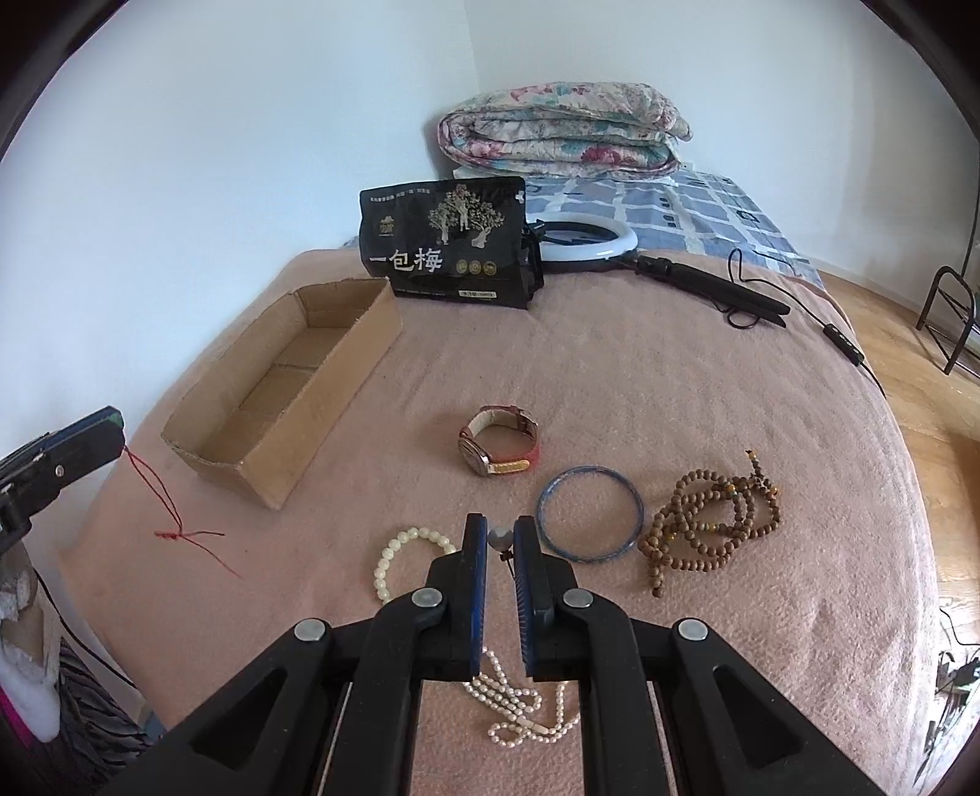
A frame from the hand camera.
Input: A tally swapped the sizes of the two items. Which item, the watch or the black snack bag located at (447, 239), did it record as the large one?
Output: the watch
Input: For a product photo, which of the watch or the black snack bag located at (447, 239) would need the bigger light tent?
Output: the black snack bag
